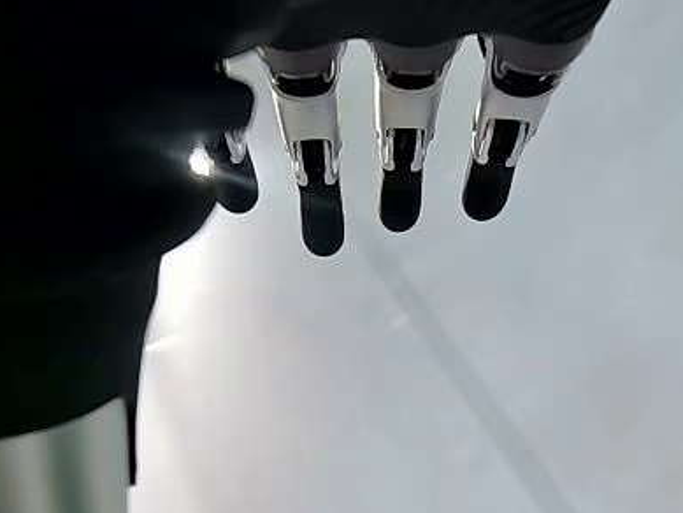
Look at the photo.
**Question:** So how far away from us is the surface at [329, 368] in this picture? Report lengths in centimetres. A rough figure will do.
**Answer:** 63 centimetres

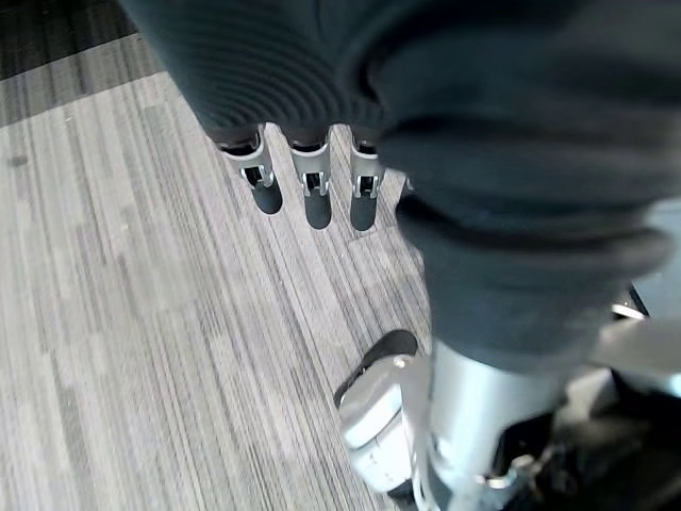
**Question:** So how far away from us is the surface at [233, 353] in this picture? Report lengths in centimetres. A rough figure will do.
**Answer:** 57 centimetres

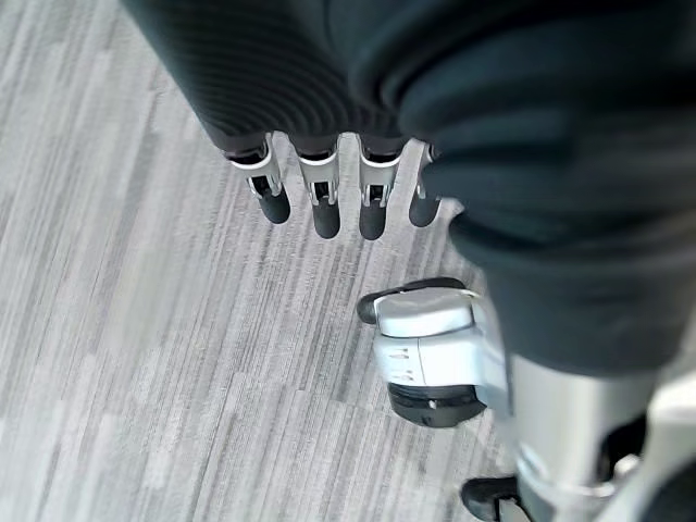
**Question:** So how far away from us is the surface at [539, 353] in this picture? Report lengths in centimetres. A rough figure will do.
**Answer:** 10 centimetres

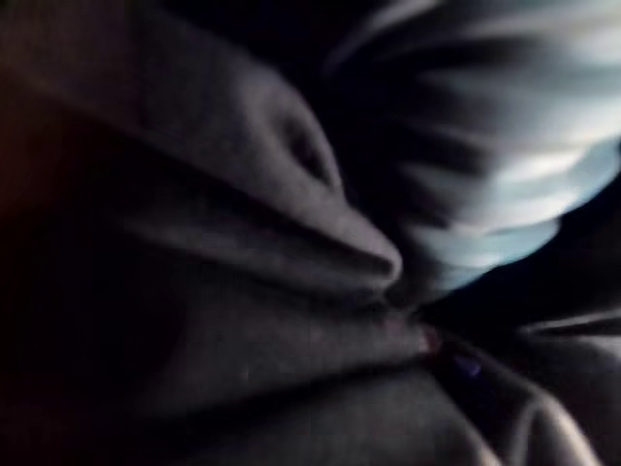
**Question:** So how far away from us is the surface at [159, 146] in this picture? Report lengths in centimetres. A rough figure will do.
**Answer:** 5 centimetres

